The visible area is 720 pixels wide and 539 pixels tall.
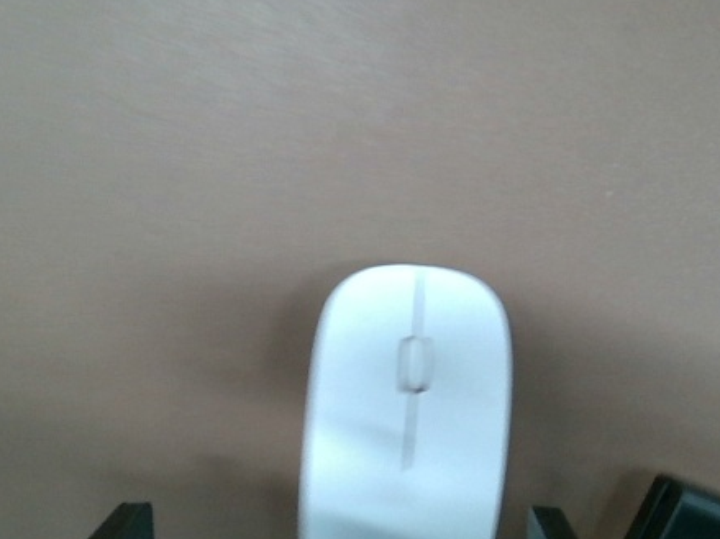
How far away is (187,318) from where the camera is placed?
0.199m

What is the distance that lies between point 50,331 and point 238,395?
61 millimetres

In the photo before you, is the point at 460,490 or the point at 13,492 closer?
the point at 460,490

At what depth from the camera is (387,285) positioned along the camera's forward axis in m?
0.183

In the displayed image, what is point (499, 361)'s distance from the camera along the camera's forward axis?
184mm

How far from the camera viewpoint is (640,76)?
0.188 meters

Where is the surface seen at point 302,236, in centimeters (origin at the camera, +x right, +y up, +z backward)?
(-1.7, 1.0, -19.5)

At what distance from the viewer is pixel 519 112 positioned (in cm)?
19.0

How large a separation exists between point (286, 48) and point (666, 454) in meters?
0.177

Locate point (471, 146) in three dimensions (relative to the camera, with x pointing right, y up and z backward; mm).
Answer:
(34, 37, -191)

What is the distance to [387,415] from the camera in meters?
0.182

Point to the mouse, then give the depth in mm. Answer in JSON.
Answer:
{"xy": [405, 434], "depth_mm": 183}

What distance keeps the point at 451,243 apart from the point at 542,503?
0.092 metres

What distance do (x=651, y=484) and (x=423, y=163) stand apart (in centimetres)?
13.0

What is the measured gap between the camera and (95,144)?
0.627 feet

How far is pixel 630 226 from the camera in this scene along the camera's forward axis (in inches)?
7.66

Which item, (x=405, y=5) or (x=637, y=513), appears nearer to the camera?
(x=405, y=5)
